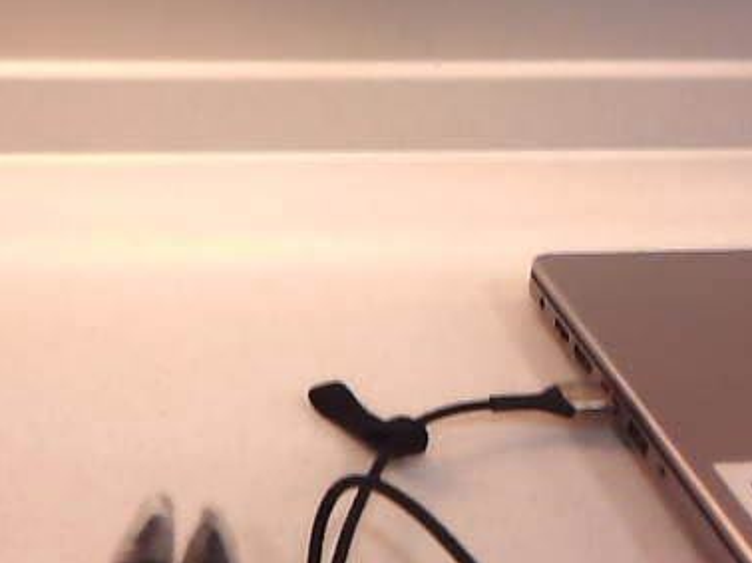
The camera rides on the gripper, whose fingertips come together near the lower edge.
L/R of the silver laptop at (739, 361) w.r.t. gripper = right
fingertip approach distance the silver laptop at (739, 361) (inches) = 7
